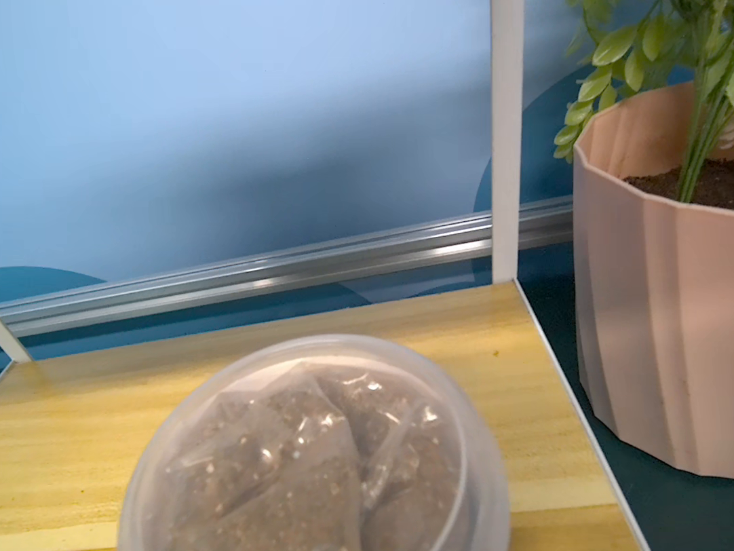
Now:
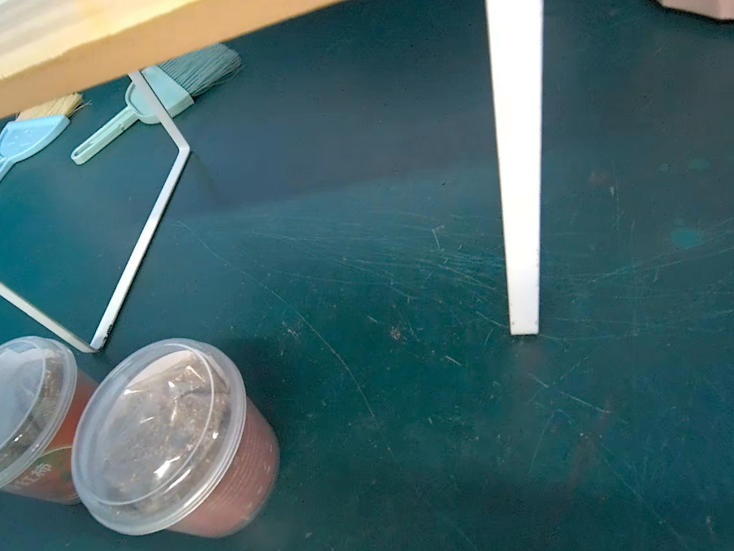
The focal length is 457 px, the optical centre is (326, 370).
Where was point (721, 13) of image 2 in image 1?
[677, 463]
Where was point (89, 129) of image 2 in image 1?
hidden
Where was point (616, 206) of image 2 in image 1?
out of view
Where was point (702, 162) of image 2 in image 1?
out of view
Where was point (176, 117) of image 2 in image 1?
hidden
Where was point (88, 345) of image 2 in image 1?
out of view
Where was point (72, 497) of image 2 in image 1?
out of view
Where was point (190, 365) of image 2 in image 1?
out of view
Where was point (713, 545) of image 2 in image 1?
out of view
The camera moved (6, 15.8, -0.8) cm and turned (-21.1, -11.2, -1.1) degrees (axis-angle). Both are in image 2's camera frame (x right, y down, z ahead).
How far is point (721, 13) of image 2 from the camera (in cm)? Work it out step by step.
Match in image 1: (677, 463)
Lens distortion: small, but non-square pixels can throw off triangulation
Estimated depth ≈ 26.8 cm
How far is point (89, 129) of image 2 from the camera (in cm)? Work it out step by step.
Match in image 1: hidden, so can't triangulate
Estimated depth ≈ 55.4 cm
